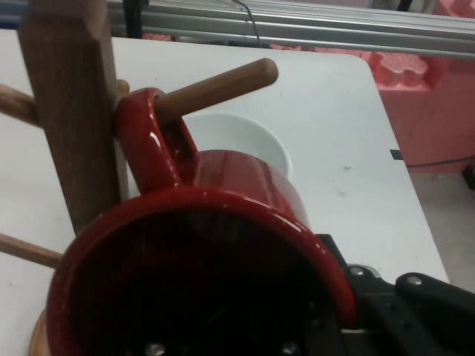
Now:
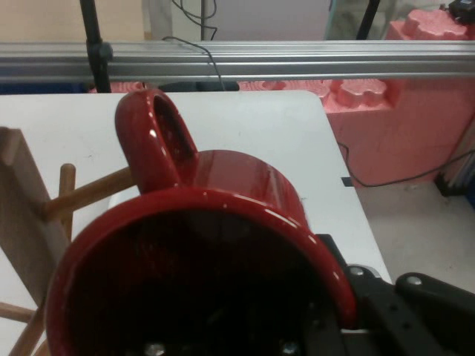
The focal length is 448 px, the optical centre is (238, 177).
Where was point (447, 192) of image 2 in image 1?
[473, 186]
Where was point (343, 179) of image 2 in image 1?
[392, 151]
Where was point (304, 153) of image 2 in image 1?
[350, 121]
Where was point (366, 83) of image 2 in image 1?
[406, 61]
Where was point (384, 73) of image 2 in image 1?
[431, 49]
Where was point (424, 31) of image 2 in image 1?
[474, 9]
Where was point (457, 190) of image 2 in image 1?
out of view
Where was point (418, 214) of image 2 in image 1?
[443, 205]
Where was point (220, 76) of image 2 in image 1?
[258, 37]
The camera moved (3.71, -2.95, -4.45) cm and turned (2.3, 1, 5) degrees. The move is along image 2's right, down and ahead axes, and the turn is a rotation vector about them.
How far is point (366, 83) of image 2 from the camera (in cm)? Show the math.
In image 1: (406, 61)
Lens distortion: small
With the camera's turn undone = (406, 61) rotated by (-2.3, -1, -5) degrees = (386, 67)
Parallax in x = 386 - 366 = 20 px
Pixels from centre = 386 - 238 = 148 px
Depth = (focal length * move right - pixels from centre * move ahead) / parallax = (448 * 3.71 - 148 * (-4.45)) / 20 = (1662.08 - (-658.6)) / 20 = 2320.68 / 20 = 116.0 cm
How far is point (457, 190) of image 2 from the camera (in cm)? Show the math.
In image 1: out of view, so can't triangulate
Depth ≈ 143.0 cm
